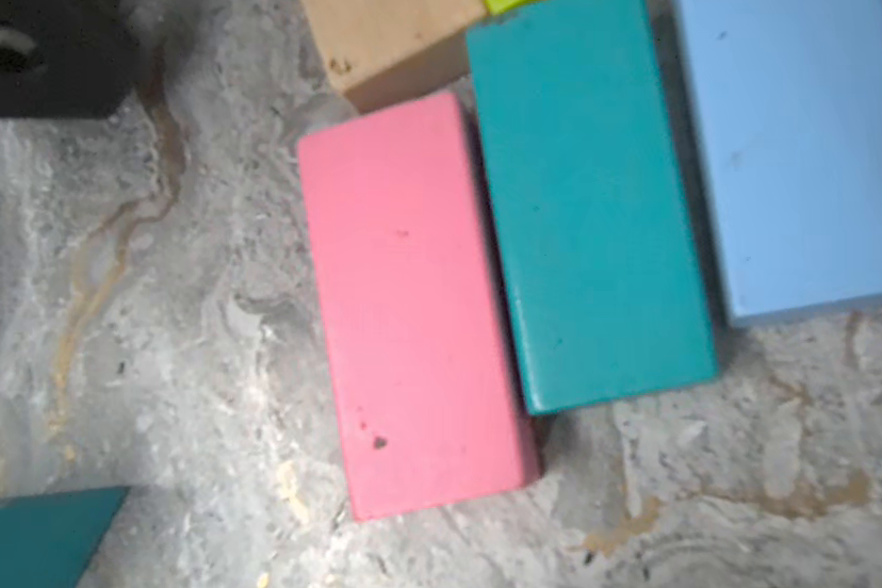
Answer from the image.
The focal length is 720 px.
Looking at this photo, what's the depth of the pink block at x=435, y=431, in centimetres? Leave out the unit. 10.9
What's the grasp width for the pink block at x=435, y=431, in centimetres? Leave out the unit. 2.8
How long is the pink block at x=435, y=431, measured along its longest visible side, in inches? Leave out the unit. 2.3
